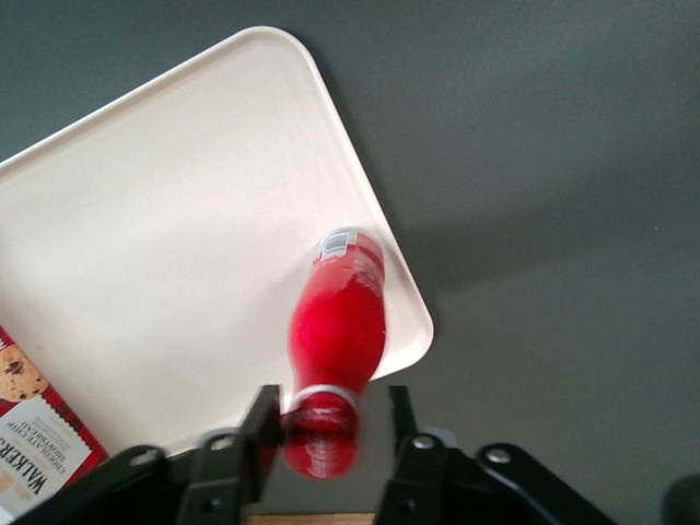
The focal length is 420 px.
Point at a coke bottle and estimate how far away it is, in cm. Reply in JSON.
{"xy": [336, 327], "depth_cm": 18.6}
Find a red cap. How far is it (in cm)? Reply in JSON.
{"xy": [319, 445], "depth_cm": 14.3}
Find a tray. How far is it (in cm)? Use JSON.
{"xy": [164, 223], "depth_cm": 30.9}
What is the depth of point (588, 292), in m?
0.330
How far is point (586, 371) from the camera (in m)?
0.353
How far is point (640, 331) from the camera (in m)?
0.342
